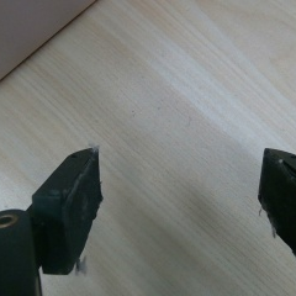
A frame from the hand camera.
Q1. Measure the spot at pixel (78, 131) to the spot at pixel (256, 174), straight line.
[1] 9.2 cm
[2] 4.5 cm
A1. 1

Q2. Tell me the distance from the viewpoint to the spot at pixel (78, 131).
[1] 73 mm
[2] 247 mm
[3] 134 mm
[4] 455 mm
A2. 3

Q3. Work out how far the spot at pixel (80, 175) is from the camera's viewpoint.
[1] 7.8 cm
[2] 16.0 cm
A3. 1

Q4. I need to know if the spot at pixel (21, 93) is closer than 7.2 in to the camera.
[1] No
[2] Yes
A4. 2

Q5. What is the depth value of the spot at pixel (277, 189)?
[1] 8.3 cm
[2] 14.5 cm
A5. 1

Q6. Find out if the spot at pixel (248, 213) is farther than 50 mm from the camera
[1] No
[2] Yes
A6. 2

